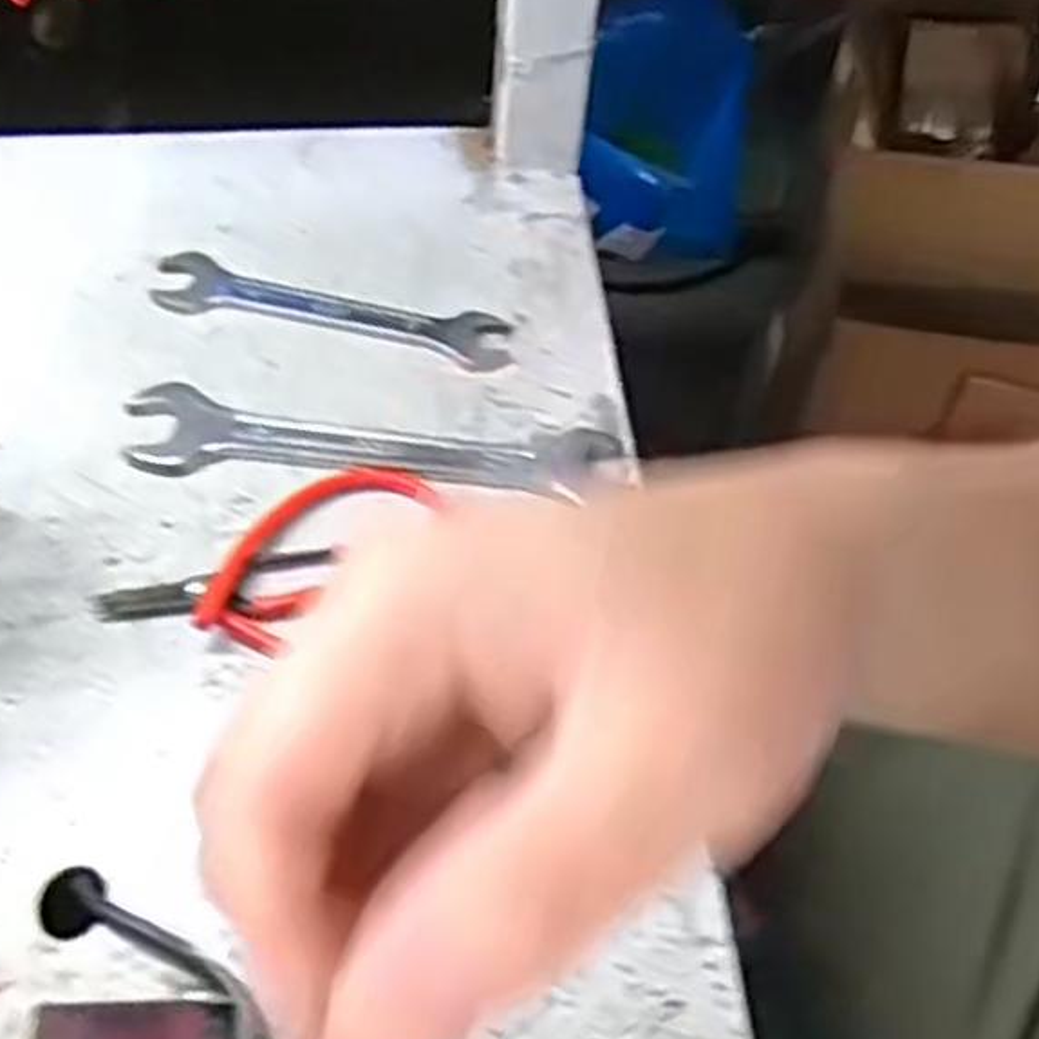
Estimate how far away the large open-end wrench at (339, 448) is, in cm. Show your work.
Edge pixels: (131, 416), (614, 438)
Real size parallel to the image plane ≈ 19.0 cm
Size in the image = √((614 - 131)² + (438 - 416)²) = 484 px
Focal length ≈ 1230 px
Distance from the camera = focal length · real size / size in the image = 1230 · 19.0 / 484 = 48.3 cm
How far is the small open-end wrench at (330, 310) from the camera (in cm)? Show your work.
Edge pixels: (163, 277), (509, 346)
Real size parallel to the image plane ≈ 15.4 cm
Size in the image = √((509 - 163)² + (346 - 277)²) = 353 px
Distance from the camera = focal length · real size / size in the image = 1230 · 15.4 / 353 = 53.7 cm
